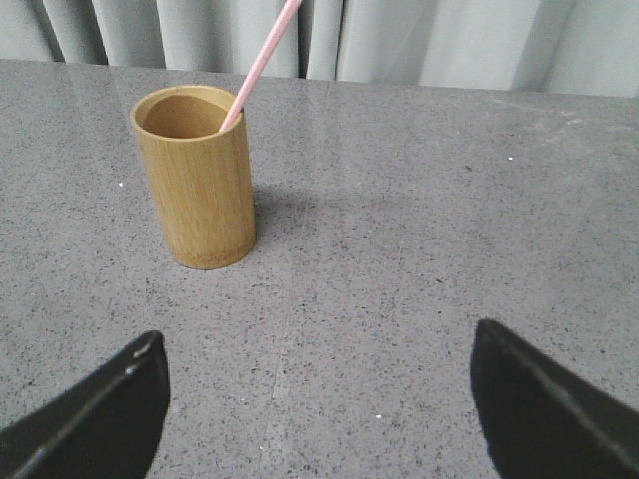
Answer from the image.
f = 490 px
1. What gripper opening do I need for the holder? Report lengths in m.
0.077 meters.
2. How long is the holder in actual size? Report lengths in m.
0.148 meters.
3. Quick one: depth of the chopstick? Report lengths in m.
0.332 meters.
